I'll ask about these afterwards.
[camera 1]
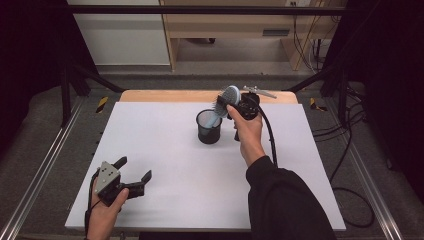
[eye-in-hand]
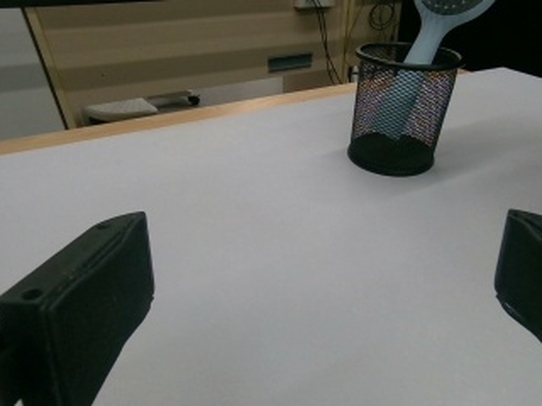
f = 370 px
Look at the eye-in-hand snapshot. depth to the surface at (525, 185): 0.310 m.
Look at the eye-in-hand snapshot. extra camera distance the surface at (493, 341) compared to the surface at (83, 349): 0.123 m.
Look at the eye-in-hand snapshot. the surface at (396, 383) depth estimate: 0.171 m.
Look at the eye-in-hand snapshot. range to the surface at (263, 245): 0.255 m.
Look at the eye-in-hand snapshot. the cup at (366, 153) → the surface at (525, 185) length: 0.140 m.
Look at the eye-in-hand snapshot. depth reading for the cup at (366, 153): 0.333 m.
